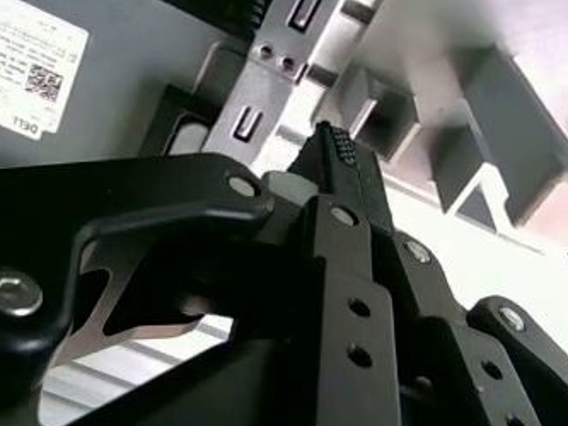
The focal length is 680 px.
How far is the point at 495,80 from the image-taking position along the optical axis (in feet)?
1.092

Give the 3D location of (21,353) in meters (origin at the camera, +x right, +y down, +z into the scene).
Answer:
(-0.028, 0.015, 0.072)

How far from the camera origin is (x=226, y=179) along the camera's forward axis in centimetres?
11.7

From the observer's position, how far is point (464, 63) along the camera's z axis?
35.5 centimetres

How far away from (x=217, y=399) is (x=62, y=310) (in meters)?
0.021

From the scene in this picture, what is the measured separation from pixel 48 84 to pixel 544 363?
0.166 m

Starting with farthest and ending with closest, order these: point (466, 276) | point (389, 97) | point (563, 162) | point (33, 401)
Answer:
point (466, 276) > point (389, 97) > point (563, 162) > point (33, 401)

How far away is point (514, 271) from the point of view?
43.2 centimetres

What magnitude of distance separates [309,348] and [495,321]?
46 mm

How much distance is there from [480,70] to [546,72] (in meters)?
0.036

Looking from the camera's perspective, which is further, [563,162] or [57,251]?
[563,162]

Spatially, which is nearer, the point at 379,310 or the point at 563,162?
the point at 379,310

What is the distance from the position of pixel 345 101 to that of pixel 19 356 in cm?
30.9

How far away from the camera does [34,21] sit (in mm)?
200

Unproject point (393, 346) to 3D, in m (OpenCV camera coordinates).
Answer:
(0.015, 0.018, 0.091)

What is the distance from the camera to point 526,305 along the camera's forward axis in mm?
447

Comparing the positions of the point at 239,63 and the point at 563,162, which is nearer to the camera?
the point at 239,63

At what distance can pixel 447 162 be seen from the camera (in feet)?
1.242

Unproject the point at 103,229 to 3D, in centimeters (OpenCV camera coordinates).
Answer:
(-2.5, 0.2, 9.3)

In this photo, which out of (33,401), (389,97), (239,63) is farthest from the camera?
(389,97)

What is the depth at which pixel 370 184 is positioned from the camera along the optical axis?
0.477 ft

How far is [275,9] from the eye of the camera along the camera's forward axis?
0.183 metres
